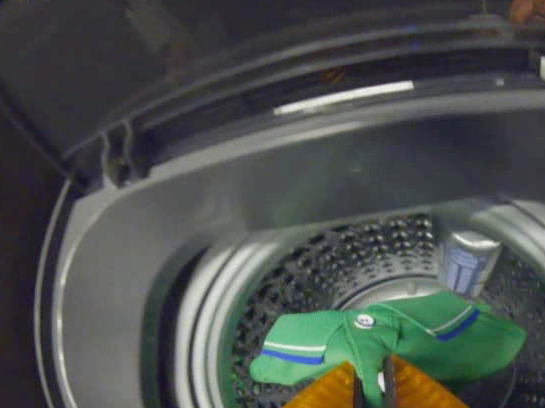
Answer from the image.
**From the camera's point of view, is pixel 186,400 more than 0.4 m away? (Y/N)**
N

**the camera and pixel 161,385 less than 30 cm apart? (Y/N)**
Y

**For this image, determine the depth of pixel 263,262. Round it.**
Close to 22 cm.

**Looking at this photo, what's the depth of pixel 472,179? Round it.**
13 cm, roughly.

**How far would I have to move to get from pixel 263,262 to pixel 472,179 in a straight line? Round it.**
15 cm

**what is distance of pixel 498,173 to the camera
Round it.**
Depth: 12 cm.

